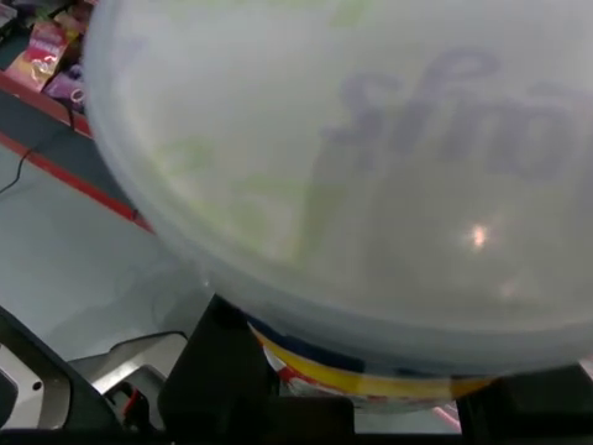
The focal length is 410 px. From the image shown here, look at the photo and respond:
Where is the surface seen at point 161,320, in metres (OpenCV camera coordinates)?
(-0.384, 0.283, 1.197)

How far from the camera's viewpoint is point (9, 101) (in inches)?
57.28

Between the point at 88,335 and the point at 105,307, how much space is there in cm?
8.8

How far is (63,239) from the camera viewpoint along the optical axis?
1.333 m

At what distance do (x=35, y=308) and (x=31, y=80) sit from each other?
2.206ft

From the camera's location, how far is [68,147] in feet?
4.455

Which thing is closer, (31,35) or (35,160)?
(31,35)

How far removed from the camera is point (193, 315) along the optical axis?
1.192m

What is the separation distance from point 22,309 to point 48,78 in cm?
70.5

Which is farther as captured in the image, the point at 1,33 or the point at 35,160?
the point at 35,160

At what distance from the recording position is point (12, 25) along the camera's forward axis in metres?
1.016

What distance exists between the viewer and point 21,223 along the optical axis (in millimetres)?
1375

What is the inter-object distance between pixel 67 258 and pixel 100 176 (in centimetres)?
27.5

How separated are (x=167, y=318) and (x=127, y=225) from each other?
0.335m

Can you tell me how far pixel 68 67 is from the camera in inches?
37.76

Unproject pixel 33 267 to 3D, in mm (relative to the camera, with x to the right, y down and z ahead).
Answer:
(-803, 139, 1308)

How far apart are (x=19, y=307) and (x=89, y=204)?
359 mm

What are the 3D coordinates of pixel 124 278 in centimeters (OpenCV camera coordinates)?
(-51.3, 17.0, 126.0)

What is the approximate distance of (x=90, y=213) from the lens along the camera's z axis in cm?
135.5

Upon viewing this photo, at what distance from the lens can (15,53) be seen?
3.293ft
